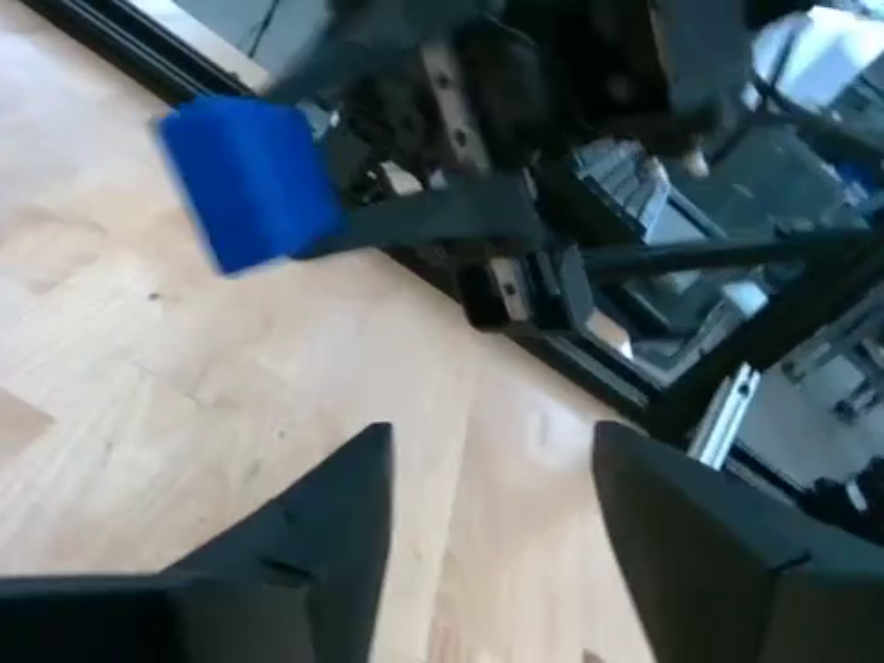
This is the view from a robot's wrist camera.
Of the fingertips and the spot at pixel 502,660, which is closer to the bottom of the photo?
The spot at pixel 502,660.

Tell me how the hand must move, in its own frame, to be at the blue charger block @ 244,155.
Left: 4.8 cm / up: 4.9 cm / forward: 2.5 cm.

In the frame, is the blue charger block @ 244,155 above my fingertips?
Yes.

